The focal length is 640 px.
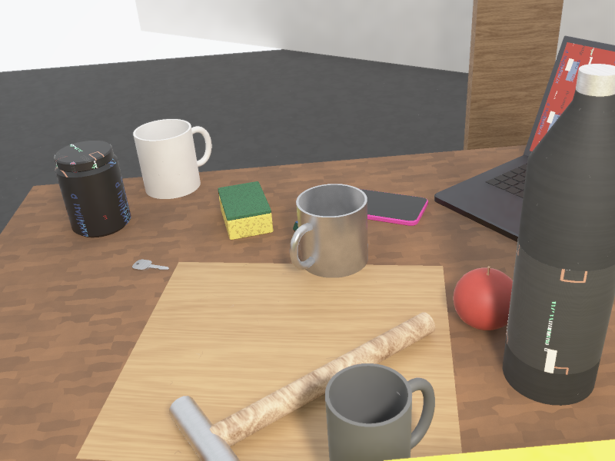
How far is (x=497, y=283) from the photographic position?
67.9cm

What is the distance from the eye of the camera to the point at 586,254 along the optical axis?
0.523m

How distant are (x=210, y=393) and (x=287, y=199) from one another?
0.418 metres

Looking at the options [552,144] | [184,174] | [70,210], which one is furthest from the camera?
[184,174]

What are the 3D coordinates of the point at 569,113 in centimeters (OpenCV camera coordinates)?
(20.5, -9.2, 50.4)

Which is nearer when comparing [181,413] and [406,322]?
[181,413]

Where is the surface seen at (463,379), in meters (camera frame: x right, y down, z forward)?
(0.157, 0.150, 0.648)

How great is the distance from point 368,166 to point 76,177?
0.471m

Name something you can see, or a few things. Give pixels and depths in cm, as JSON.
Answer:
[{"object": "sponge", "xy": [245, 210], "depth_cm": 90.2}, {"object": "mug", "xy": [334, 235], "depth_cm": 78.2}, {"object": "key", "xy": [147, 265], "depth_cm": 86.2}]

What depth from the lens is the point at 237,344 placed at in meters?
0.715

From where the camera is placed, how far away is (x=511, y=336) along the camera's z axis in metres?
0.615

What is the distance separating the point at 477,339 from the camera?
2.287 ft

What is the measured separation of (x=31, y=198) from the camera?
1.065m

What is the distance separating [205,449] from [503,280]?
0.351 m

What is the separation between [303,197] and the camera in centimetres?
82.9

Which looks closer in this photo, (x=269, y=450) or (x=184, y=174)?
(x=269, y=450)

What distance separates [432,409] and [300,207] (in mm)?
330

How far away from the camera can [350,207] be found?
850 mm
